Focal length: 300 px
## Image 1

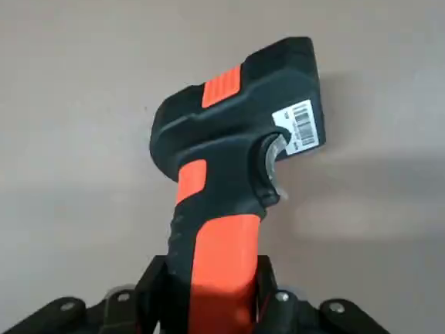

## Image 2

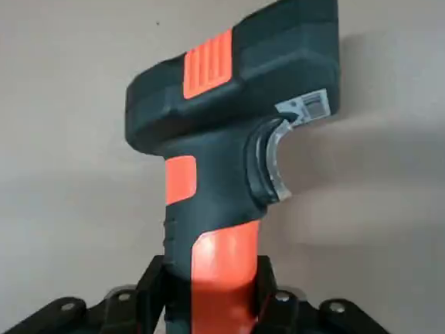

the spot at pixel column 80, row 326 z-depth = 4 in
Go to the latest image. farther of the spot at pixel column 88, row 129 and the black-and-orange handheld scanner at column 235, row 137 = the spot at pixel column 88, row 129
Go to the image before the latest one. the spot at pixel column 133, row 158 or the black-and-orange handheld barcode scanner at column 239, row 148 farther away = the spot at pixel column 133, row 158
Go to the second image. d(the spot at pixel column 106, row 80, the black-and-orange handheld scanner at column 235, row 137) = 5 in
